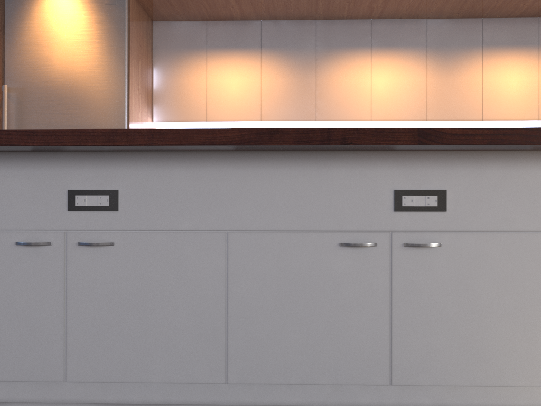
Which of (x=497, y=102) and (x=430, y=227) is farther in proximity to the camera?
(x=497, y=102)

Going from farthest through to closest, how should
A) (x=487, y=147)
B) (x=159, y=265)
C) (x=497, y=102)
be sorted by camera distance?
(x=497, y=102) > (x=159, y=265) > (x=487, y=147)

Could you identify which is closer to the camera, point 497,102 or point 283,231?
point 283,231

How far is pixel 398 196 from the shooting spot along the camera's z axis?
4.81 ft

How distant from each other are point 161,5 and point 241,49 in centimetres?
74

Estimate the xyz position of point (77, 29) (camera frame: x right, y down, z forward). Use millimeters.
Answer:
(-1621, -1397, 3567)

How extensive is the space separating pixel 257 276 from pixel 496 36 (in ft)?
12.1

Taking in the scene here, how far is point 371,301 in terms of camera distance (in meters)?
1.47

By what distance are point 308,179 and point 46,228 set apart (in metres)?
0.85

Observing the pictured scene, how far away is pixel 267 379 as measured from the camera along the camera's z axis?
58.1 inches

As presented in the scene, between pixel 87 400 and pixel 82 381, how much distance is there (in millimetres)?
63

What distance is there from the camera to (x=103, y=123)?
3.57 m

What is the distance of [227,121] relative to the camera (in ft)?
13.7

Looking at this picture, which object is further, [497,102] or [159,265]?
[497,102]

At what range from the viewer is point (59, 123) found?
3.57 meters

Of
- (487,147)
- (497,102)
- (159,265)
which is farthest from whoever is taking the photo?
(497,102)

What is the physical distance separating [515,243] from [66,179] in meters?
1.43

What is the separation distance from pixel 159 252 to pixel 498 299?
1.08 metres

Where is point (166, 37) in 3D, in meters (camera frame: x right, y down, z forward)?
(-1.10, -1.57, 4.17)

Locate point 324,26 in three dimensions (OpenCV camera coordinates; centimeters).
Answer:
(30, -165, 413)

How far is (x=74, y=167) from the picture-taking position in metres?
1.49

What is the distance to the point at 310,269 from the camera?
1473mm

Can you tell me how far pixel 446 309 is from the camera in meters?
1.46
